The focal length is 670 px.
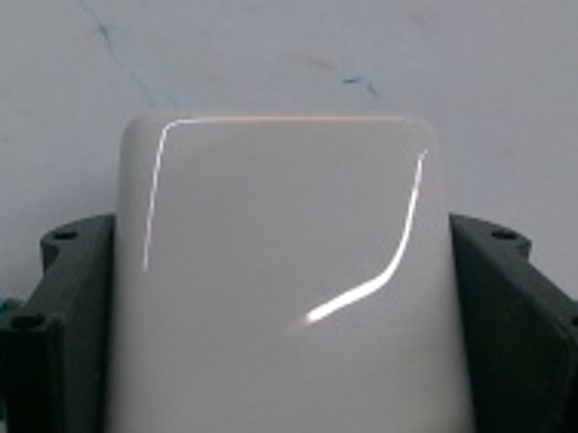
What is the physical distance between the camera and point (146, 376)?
0.07 metres

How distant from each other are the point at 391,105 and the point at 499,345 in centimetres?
6.9

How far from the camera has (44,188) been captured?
0.12 m

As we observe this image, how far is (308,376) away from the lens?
73mm

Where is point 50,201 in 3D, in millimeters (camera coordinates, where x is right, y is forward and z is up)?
(-43, 117, 3)

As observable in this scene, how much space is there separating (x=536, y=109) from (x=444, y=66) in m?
0.02

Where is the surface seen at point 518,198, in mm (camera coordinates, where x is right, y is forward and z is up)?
(42, 129, 3)

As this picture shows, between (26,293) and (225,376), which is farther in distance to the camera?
(26,293)

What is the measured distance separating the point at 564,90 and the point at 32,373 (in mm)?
119

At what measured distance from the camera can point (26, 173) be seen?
119 mm

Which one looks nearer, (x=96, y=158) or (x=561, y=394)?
(x=561, y=394)

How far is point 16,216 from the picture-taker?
11.5 centimetres

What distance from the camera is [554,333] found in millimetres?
67

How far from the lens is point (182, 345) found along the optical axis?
7.3 centimetres

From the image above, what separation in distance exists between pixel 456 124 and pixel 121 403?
0.292 ft

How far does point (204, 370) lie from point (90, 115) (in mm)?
71

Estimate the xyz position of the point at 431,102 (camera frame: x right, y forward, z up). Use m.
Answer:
(0.027, 0.136, 0.022)

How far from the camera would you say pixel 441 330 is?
3.09 inches

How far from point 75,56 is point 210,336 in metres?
0.08

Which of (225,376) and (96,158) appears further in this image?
(96,158)

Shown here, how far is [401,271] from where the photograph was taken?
0.08 metres
